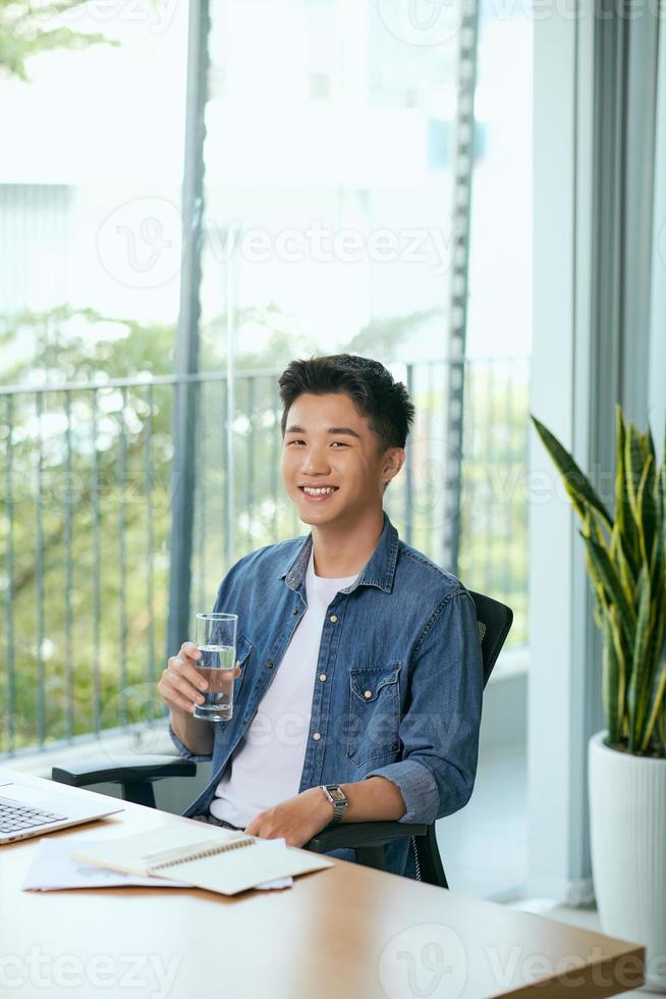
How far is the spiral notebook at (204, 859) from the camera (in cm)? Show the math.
Edge pixels: (76, 850), (331, 865)
Actual span ≈ 33.6 cm
Span in pixels = √((331 − 76)² + (865 − 850)²) = 255 px
Focal length ≈ 2660 px
Depth = focal length × actual span / span in pixels = 2660 × 33.6 / 255 = 350.5 cm
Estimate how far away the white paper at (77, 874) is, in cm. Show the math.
Edge pixels: (25, 879), (292, 879)
Actual span ≈ 34.6 cm
Span in pixels = 292 − 25 = 267 px
Depth = focal length × actual span / span in pixels = 2660 × 34.6 / 267 = 344.7 cm
